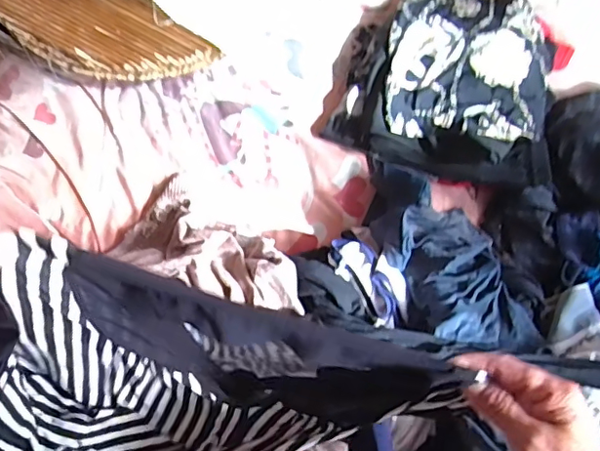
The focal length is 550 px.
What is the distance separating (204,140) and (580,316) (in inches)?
24.00

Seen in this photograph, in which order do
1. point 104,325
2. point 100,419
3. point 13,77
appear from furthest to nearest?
point 13,77 > point 100,419 > point 104,325

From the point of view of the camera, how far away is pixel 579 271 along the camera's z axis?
2.553 feet

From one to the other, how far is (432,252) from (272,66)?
42.9cm

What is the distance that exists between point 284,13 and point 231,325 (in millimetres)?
735

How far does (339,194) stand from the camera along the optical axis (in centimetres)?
87.2

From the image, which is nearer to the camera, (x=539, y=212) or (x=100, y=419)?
(x=100, y=419)

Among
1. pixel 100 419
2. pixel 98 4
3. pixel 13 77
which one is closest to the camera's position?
pixel 100 419

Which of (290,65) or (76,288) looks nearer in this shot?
(76,288)

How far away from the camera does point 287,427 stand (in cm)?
48.4

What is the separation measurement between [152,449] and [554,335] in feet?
1.70

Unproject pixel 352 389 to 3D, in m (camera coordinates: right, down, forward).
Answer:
(0.044, 0.137, 0.456)

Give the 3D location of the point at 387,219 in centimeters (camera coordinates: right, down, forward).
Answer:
(12.4, -0.9, 77.6)

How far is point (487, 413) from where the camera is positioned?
0.37 metres

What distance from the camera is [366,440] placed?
0.61 metres

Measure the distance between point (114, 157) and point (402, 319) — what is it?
1.690 feet

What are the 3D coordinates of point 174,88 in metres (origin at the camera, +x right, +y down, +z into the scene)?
(-0.212, -0.230, 0.926)

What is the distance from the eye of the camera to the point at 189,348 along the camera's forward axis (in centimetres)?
47.2

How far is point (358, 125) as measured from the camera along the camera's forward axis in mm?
880

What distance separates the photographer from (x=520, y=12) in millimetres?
872

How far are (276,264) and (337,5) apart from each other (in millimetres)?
529

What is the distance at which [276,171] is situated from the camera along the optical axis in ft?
2.90

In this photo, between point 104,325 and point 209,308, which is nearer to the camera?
point 209,308
